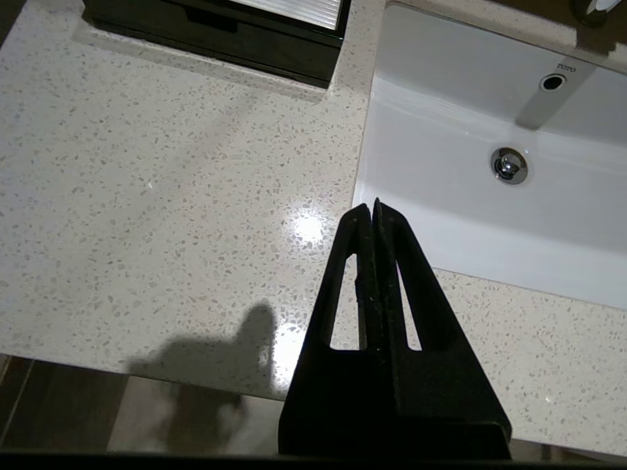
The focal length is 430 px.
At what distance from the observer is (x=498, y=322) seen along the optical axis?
1.197ft

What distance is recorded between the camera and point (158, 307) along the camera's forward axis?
32.9 cm

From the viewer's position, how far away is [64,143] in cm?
35.5

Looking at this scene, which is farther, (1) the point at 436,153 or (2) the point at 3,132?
(1) the point at 436,153

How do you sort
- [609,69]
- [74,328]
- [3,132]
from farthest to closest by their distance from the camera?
[609,69] > [3,132] > [74,328]

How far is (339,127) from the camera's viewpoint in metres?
0.402

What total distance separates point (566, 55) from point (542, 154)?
0.505ft

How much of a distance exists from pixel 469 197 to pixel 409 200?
8.7cm

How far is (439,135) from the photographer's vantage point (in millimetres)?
586

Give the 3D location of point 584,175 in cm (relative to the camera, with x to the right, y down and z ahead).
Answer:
(40.0, -8.7, 60.5)

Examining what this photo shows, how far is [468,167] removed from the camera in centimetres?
58.1

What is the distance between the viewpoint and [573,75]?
51.6 centimetres

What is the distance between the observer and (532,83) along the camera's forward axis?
540 mm

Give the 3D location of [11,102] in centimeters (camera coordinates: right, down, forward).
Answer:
(-24.5, -10.7, 35.8)

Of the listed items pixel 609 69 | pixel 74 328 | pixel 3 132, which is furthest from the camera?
pixel 609 69

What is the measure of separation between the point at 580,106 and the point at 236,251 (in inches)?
20.05

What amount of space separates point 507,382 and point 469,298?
0.251ft

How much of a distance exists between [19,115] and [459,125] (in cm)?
50.9

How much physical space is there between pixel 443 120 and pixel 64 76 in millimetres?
453

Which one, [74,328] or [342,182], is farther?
[342,182]

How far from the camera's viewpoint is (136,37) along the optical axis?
15.38 inches

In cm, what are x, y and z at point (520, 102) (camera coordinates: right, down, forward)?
(28.6, -18.4, 57.5)

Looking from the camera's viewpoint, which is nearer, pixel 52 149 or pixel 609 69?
pixel 52 149
